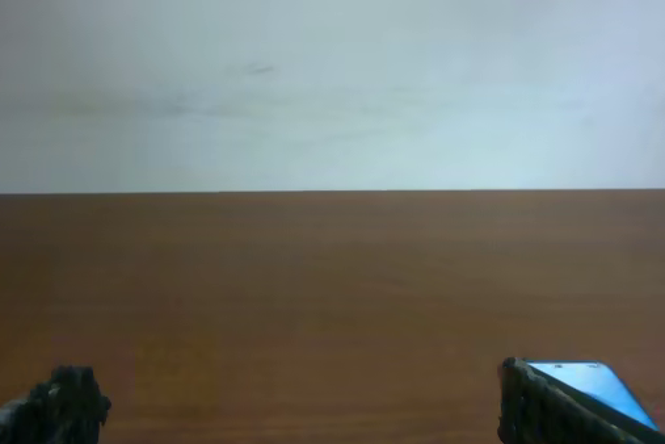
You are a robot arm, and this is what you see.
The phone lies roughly 0.30 meters from the fingertips.
